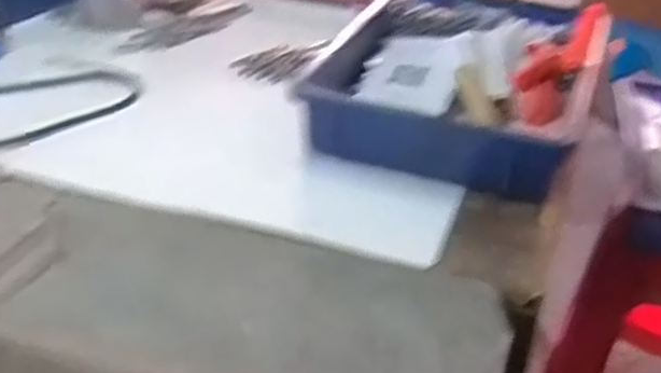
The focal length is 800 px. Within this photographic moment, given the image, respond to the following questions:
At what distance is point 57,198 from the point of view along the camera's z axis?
0.766 metres

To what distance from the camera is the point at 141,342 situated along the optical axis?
60.2cm

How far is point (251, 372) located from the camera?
22.28 inches

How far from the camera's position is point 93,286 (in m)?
0.652

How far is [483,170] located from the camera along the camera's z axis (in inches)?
31.52

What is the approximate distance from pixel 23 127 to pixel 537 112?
58.1 centimetres

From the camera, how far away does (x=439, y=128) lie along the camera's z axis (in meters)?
0.806

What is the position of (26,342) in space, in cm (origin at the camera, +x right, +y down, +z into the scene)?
(-21.5, 11.3, 59.0)

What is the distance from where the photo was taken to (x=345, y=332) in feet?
1.977

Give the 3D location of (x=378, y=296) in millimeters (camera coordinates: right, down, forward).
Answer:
(40, 90, 644)

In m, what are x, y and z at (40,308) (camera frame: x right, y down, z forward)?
(-0.216, 0.093, 0.622)

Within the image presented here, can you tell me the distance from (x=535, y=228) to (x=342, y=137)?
0.220m

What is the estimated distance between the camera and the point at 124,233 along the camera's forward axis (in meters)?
0.703

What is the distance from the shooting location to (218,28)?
119.5cm

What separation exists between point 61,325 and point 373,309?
0.233m
